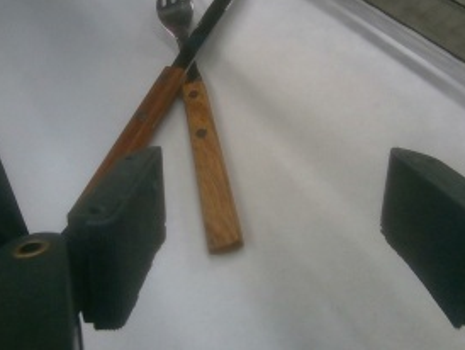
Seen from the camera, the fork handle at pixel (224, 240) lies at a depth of 16.2 cm.
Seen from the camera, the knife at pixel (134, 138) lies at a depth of 19.2 cm.
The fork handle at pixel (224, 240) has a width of 1.4 cm.
